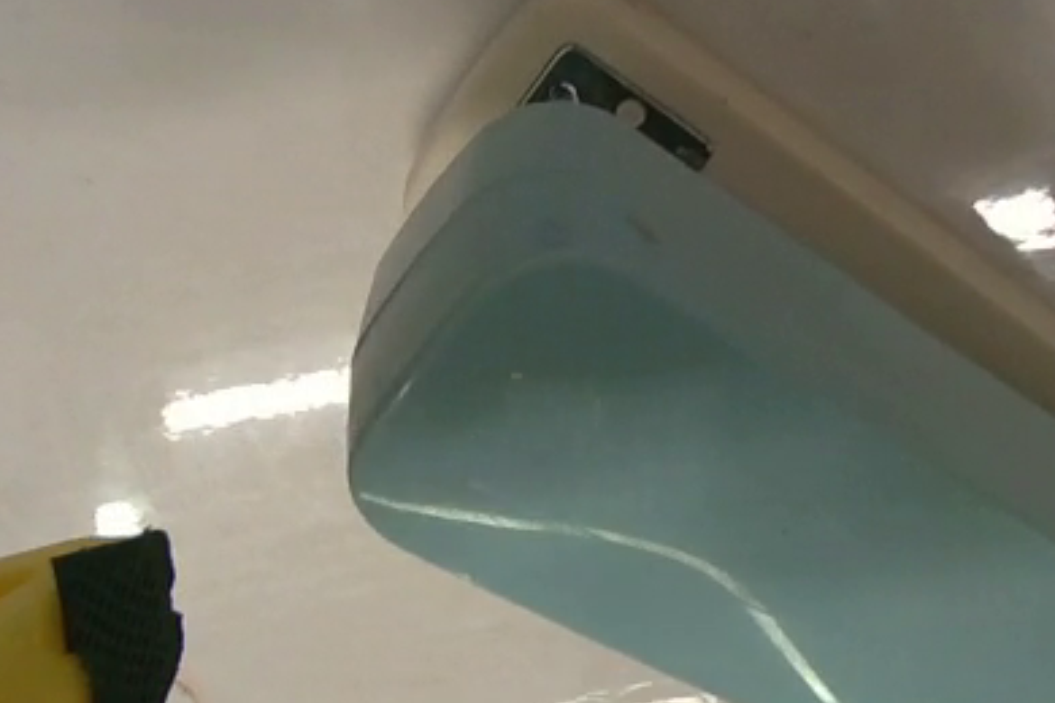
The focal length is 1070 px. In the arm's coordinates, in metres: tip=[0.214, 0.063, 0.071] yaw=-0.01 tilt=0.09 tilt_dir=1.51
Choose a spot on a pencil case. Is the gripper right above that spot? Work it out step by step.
Pencil case: at (766, 488)
Going straight down, the gripper lands at: (694, 596)
Gap right in the picture ≈ 0.006 m
Gap up in the picture ≈ 0.014 m
Picture right, in the arm's axes = (cos(yaw), sin(yaw)) = (cos(-0.01), sin(-0.01)) = (1.000, -0.010)
Picture up, in the arm's axes = (-sin(yaw), cos(yaw)) = (0.010, 1.000)
Move = gap right × picture right + gap up × picture up = 0.006 × (1.000, -0.010) + 0.014 × (0.010, 1.000) = (0.006, 0.014) m
New position = tip + move = (0.214, 0.063) + (0.006, 0.014) = (0.220, 0.077) m
Distance to move = √(0.006² + 0.014²) = 0.015 m
Lined up (within 0.02 m)? 0.015 < 0.02, so yes
